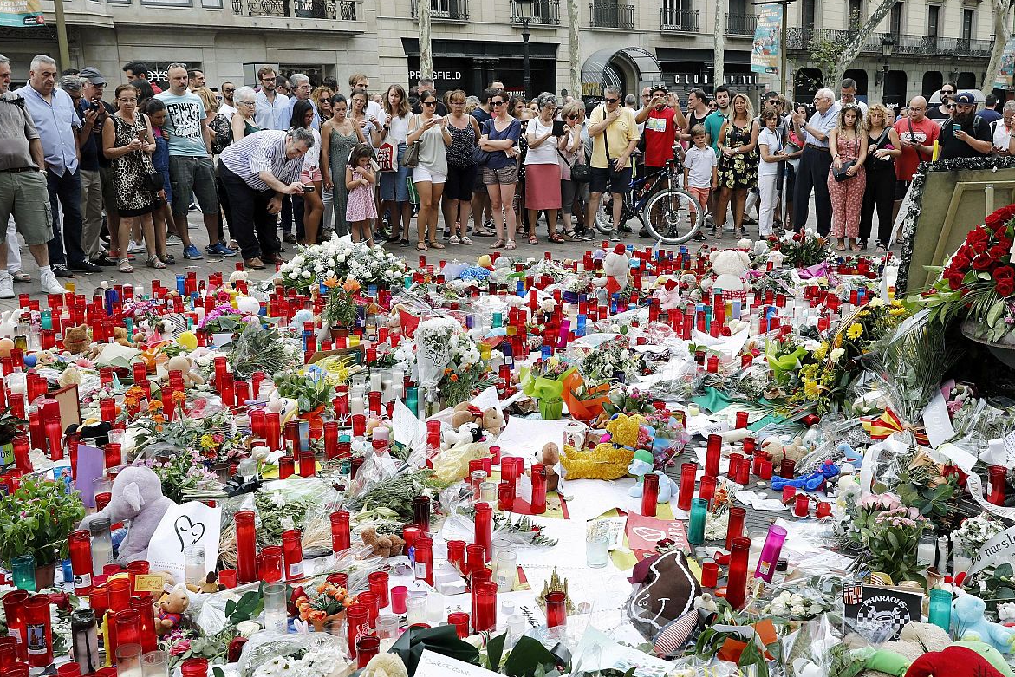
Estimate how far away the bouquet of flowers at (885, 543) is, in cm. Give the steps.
Opposite edges: (894, 494), (894, 583)
True span ≈ 30.3 cm
Apparent span = 583 − 494 = 89 px
Focal length ≈ 1030 px
Distance = focal length × true span ÷ apparent span = 1030 × 30.3 ÷ 89 = 350.7 cm
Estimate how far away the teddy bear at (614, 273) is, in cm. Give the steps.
Opposite edges: (616, 244), (624, 290)
True span ≈ 36.2 cm
Apparent span = √((624 − 616)² + (290 − 244)²) = 47 px
Distance = focal length × true span ÷ apparent span = 1030 × 36.2 ÷ 47 = 793.3 cm
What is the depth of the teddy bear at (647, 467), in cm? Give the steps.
Opposite edges: (640, 450), (640, 497)
True span ≈ 20.6 cm
Apparent span = 497 − 450 = 47 px
Distance = focal length × true span ÷ apparent span = 1030 × 20.6 ÷ 47 = 451.4 cm
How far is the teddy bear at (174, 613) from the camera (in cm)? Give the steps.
Opposite edges: (186, 585), (158, 635)
True span ≈ 17.3 cm
Apparent span = √((186 − 158)² + (635 − 585)²) = 57 px
Distance = focal length × true span ÷ apparent span = 1030 × 17.3 ÷ 57 = 312.6 cm
